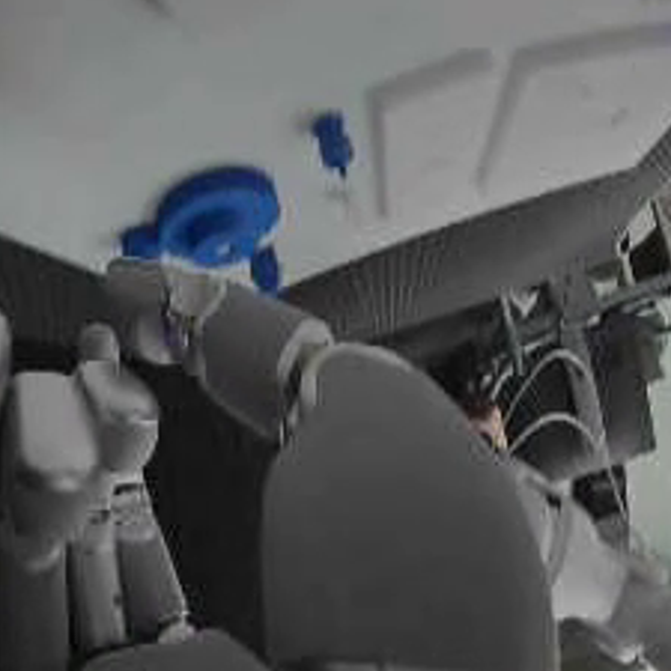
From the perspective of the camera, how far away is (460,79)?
156 mm

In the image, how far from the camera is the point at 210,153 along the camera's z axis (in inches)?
6.21

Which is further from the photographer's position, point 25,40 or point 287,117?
point 287,117

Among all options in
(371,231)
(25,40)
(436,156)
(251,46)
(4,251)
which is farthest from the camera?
(371,231)

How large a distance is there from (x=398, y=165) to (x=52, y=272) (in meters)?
0.20

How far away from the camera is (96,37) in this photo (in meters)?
0.09

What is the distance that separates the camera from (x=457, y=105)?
0.559ft

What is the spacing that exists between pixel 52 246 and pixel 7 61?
0.10m

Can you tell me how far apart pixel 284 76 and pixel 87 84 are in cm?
6.7

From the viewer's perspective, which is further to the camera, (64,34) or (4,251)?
(4,251)

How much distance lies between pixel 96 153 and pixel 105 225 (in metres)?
0.05

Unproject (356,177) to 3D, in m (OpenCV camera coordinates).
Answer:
(0.013, -0.068, 0.218)

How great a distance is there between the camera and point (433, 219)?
0.31 meters

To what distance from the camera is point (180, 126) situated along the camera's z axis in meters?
0.14

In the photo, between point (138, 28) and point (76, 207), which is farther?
point (76, 207)

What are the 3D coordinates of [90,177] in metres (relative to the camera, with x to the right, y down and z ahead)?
(-0.094, -0.055, 0.138)

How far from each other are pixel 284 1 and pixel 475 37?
0.265ft

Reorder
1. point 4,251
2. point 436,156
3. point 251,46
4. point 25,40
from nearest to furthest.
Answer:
point 25,40, point 251,46, point 4,251, point 436,156

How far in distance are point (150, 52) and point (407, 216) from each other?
210 millimetres

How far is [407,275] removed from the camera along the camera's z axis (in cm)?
44.2

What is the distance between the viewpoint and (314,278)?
361mm

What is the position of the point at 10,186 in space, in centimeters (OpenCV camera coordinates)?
(-11.9, -5.2, 11.7)

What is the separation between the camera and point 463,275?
1.678ft
